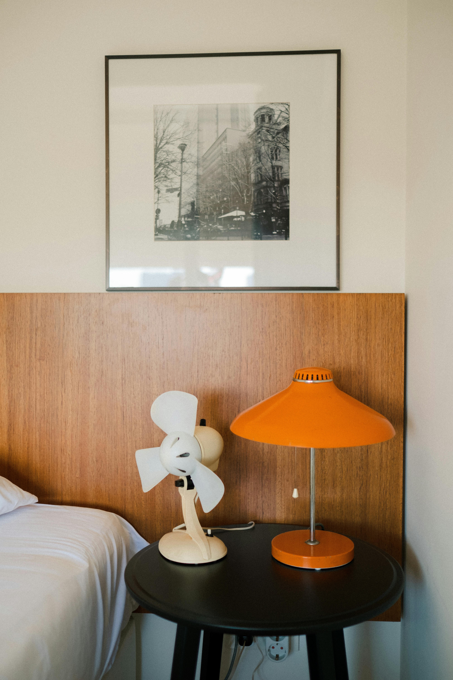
### What's the camera depth reading for the fan motor housing?
(A) 2.03 metres (B) 0.58 metres (C) 1.08 metres (D) 3.79 metres
C

### If I drew a straight line from the black table top at x=265, y=587 to the orange table lamp at x=313, y=430, how long would it be?
(A) 0.76 metres (B) 0.45 metres (C) 0.26 metres
C

### Check: the black picture frame nearer than 0.57 metres to camera?
(A) Yes (B) No
B

### Can you tell if the point at x=5, y=5 is closer to the camera than the black table top?
(A) Yes (B) No
B

### Measure how far the framed photograph at x=223, y=170 and the fan motor housing at x=209, y=445 are from each other.
(A) 1.55 metres (B) 0.97 metres (C) 0.60 metres
C

### distance camera the orange table lamp
(A) 2.09 metres (B) 0.99 metres
B

### What is the Euclidean distance between the point at x=250, y=354 and the black picture frame at x=225, y=288?
(A) 0.10 metres (B) 0.16 metres (C) 0.25 metres (D) 0.39 metres
B

### How far is the point at x=269, y=88 located from the point at x=179, y=441?
(A) 1.71 metres (B) 0.78 metres
B

